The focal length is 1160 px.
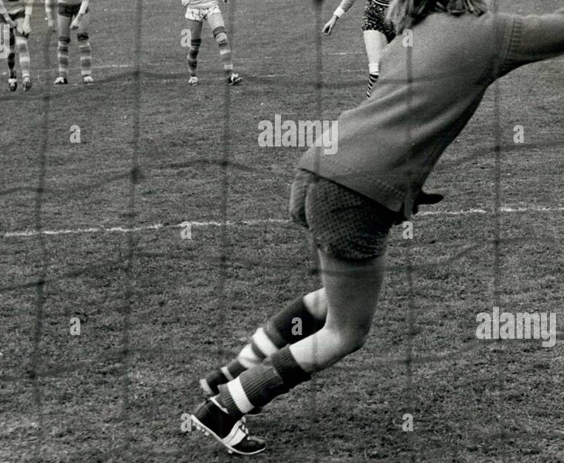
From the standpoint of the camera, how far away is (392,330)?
18.6ft

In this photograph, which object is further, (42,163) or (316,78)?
(316,78)

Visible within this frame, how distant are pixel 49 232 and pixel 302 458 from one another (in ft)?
11.5

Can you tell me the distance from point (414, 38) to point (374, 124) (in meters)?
0.34

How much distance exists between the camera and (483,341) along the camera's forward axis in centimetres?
548

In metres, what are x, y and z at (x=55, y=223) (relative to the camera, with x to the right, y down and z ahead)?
(-1.50, -0.05, 7.69)

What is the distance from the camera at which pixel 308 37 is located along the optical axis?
18.4m

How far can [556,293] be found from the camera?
6.02 m

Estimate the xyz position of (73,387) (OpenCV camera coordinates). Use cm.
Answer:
(-91, 68, 511)

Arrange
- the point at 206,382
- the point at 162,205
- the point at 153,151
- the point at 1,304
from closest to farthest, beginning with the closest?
the point at 206,382, the point at 1,304, the point at 162,205, the point at 153,151

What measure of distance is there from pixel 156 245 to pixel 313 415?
8.32 ft

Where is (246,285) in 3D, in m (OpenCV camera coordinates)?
(-0.19, 0.29, 6.34)

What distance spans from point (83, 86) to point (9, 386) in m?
9.09

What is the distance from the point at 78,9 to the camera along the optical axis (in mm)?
13857

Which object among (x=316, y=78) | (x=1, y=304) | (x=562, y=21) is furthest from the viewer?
(x=316, y=78)

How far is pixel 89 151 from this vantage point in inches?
397

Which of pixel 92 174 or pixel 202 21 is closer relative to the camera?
pixel 92 174

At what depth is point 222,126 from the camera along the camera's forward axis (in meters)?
11.0

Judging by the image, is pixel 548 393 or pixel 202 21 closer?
pixel 548 393

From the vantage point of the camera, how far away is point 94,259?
683 cm

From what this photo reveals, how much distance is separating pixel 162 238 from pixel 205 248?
1.16ft

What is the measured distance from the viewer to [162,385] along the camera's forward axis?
16.8ft

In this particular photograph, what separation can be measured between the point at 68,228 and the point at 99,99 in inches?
215
